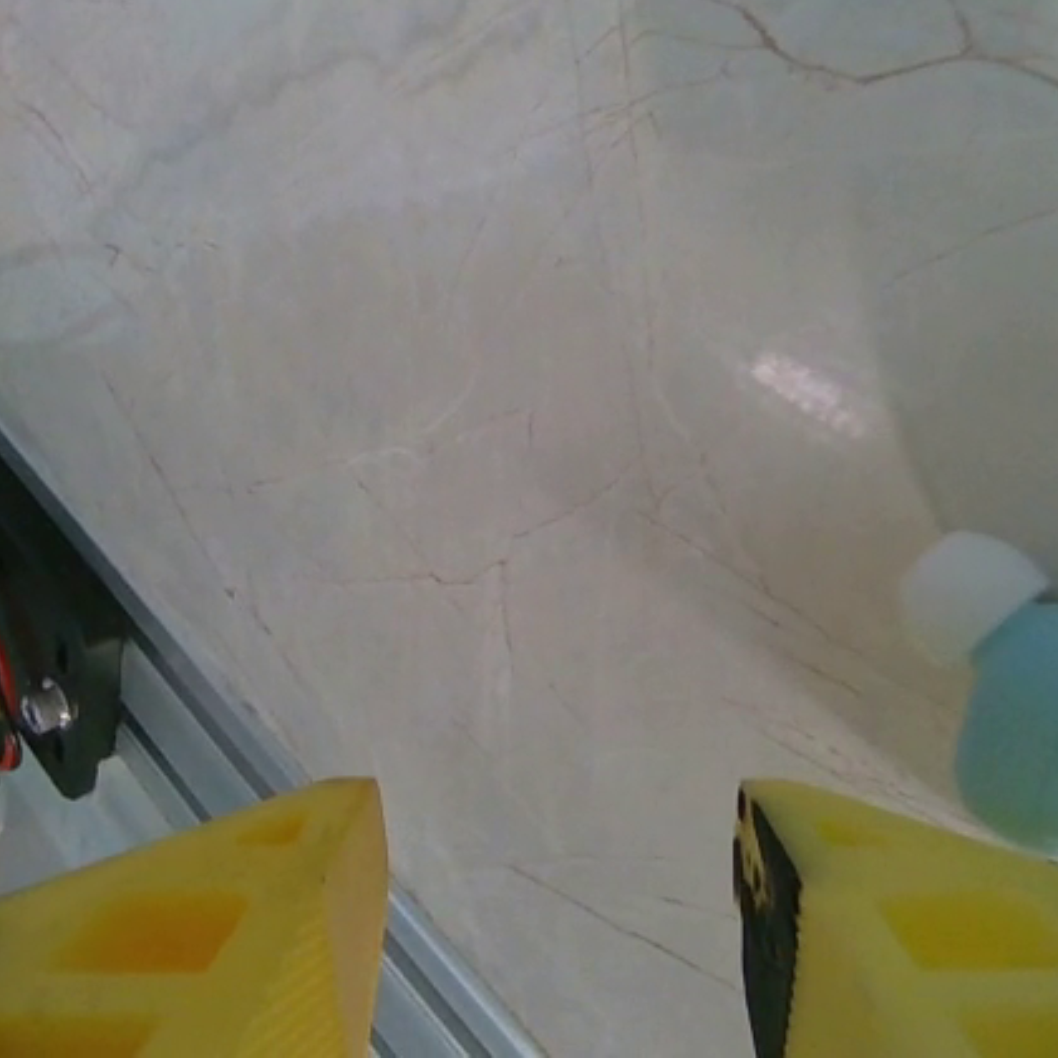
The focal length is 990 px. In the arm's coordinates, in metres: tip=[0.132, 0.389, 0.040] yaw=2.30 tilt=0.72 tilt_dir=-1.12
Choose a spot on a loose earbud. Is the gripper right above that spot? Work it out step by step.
Loose earbud: pixel (1046, 719)
Going straight down, the gripper lands at: (725, 703)
Gap right in the picture ≈ 0.036 m
Gap up in the picture ≈ 0.016 m
Picture right, in the arm's axes = (cos(yaw), sin(yaw)) = (cos(2.30), sin(2.30)) = (-0.666, 0.746)
Picture up, in the arm's axes = (-sin(yaw), cos(yaw)) = (-0.746, -0.666)
Move = gap right × picture right + gap up × picture up = 0.036 × (-0.666, 0.746) + 0.016 × (-0.746, -0.666) = (-0.036, 0.016) m
New position = tip + move = (0.132, 0.389) + (-0.036, 0.016) = (0.096, 0.405) m
Length of the move = √((-0.036)² + 0.016²) = 0.039 m
Lined up (within 0.02 m)? 0.039 ≥ 0.02, so no
